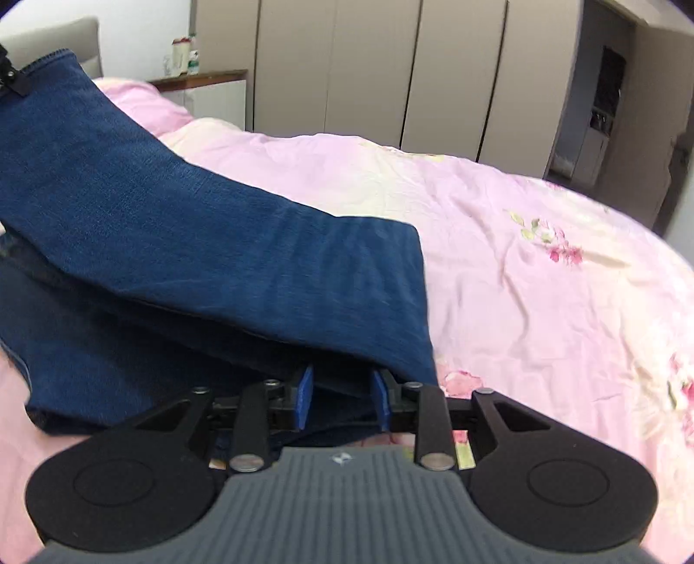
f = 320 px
Which is nearer in depth, the spot at (142, 115) or the spot at (488, 246)?
Answer:
the spot at (488, 246)
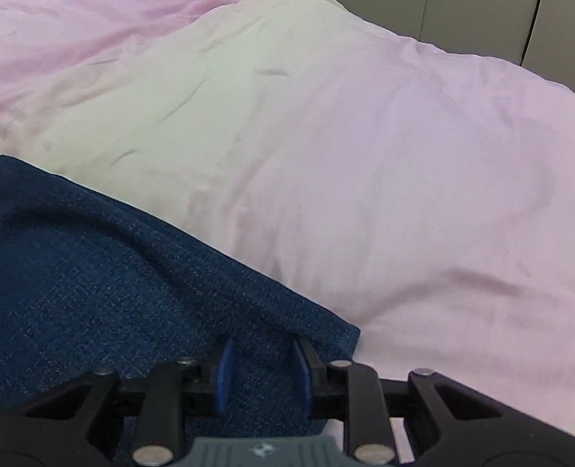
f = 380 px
Which is nearer in depth, the spot at (173, 449) or the spot at (253, 347)?
Answer:
the spot at (173, 449)
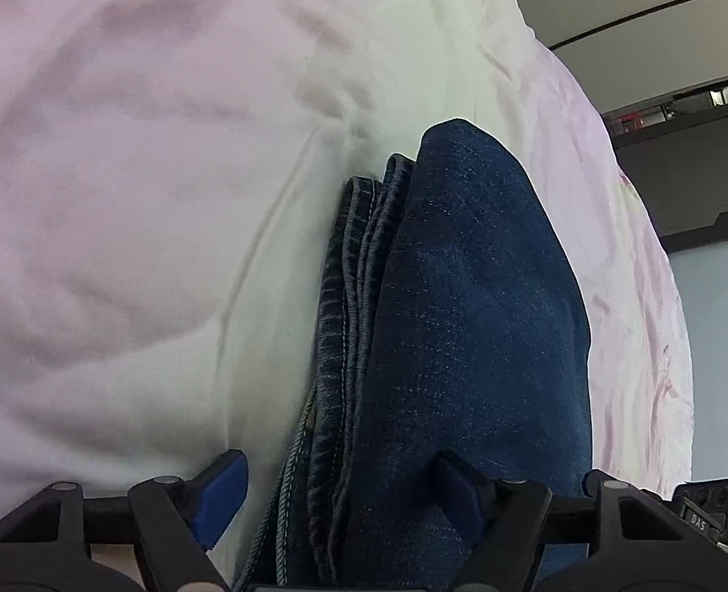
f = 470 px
Which is nearer in depth, the spot at (302, 290) or the spot at (108, 202)?
Answer:
the spot at (108, 202)
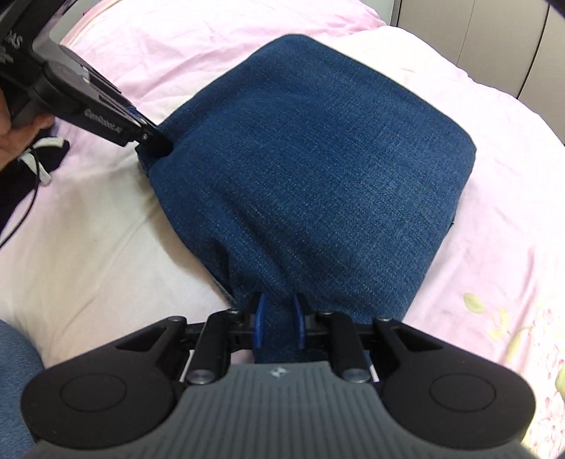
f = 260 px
Which is nearer in depth, the spot at (319, 53) or the spot at (495, 344)?
Answer:
the spot at (495, 344)
